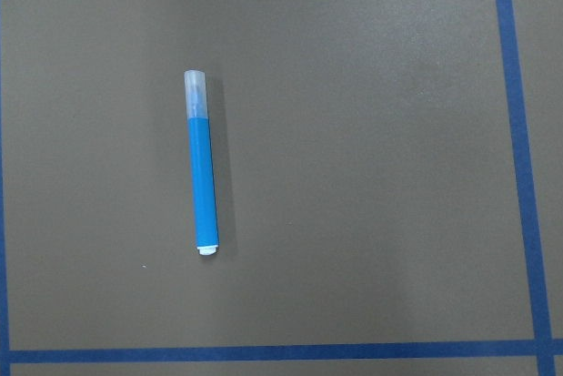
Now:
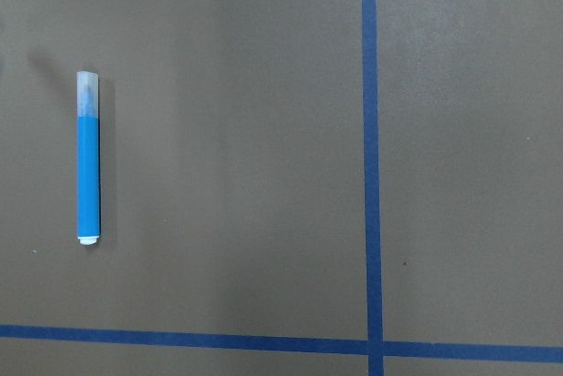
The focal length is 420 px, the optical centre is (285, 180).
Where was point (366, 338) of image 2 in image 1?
[532, 337]
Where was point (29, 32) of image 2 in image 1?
[123, 34]
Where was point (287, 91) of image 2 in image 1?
[418, 76]
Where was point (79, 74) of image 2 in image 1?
[187, 73]
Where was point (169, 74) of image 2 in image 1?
[283, 67]
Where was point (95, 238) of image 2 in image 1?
[214, 247]
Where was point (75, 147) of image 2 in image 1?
[182, 151]
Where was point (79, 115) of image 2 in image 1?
[190, 116]
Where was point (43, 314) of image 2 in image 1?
[157, 334]
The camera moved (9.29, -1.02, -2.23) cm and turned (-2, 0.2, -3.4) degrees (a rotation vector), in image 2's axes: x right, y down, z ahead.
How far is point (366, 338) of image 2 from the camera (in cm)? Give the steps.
Same point in image 1: (532, 337)
Lens distortion: small
Corrected for the turn = (532, 337) rotated by (2, -0.2, 3.4) degrees = (518, 334)
Parallax in x = 518 - 366 = 152 px
Pixels from centre = 518 - 285 = 233 px
Depth = (focal length * move right - pixels from centre * move ahead) / parallax = (420 * 9.29 - 233 * (-2.23)) / 152 = (3901.8 - (-519.59)) / 152 = 4421.39 / 152 = 29.1 cm
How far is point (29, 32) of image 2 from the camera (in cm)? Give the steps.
Same point in image 1: (123, 34)
Lens distortion: small
Corrected for the turn = (123, 34) rotated by (2, -0.2, 3.4) degrees = (129, 8)
Parallax in x = 129 - 29 = 100 px
Pixels from centre = 129 - 285 = -156 px
Depth = (focal length * move right - pixels from centre * move ahead) / parallax = (420 * 9.29 - (-156) * (-2.23)) / 100 = (3901.8 - 347.88) / 100 = 3553.92 / 100 = 35.5 cm
